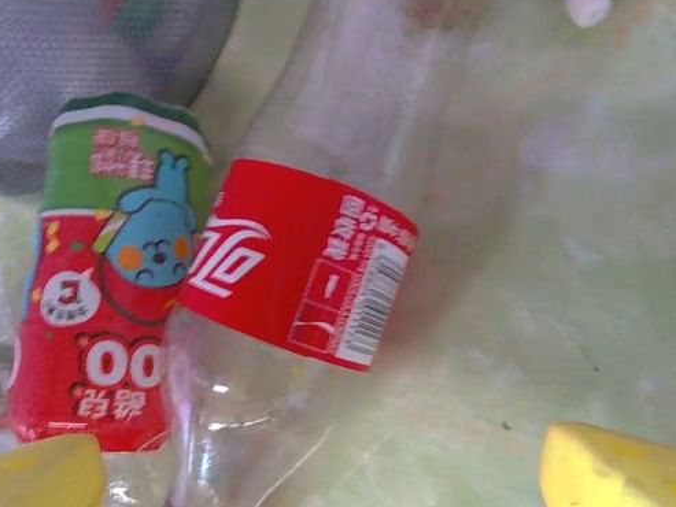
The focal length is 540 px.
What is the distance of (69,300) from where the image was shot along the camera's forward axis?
16.7 cm

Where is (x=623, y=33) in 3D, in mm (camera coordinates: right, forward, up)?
(93, 177, 72)

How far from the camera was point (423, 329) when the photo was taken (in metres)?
0.179

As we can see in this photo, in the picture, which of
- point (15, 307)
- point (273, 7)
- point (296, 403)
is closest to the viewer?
point (296, 403)

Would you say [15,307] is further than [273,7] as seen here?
Yes

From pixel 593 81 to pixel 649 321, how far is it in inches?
3.11

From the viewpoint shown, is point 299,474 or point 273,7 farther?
point 273,7

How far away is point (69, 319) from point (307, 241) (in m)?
0.086

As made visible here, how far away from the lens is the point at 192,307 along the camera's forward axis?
143 mm

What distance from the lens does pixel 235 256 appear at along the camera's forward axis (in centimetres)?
14.0

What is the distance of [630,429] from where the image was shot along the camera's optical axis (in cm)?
14.9

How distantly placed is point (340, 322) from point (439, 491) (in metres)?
0.066

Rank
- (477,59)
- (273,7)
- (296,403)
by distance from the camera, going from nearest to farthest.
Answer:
(296,403) < (477,59) < (273,7)

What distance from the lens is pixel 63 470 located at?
0.261ft

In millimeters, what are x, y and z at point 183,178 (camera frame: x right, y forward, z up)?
(-57, 192, 27)

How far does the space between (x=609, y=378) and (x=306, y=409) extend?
3.38 inches

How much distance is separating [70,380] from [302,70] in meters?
0.118

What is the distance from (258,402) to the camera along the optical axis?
0.149m

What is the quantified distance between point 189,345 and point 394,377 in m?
0.070

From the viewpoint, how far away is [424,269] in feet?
0.604

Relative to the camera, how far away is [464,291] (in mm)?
177

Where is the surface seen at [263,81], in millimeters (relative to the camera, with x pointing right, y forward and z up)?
(-33, 237, 77)
